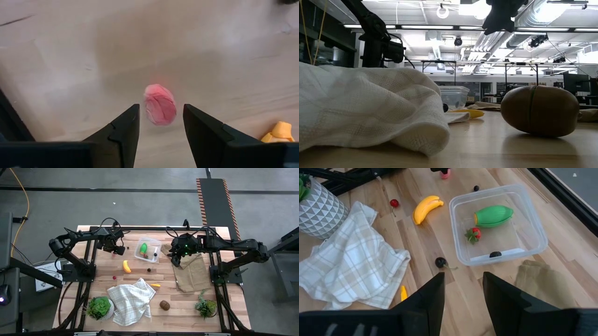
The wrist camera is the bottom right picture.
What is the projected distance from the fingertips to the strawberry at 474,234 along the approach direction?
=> 23.8 centimeters
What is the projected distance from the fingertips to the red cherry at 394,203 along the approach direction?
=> 36.8 centimeters
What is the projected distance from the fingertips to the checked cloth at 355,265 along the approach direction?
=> 20.9 centimeters
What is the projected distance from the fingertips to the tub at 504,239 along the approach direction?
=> 25.1 centimeters
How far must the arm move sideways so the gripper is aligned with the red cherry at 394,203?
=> 17.7 centimeters to the left
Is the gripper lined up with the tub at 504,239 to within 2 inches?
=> No
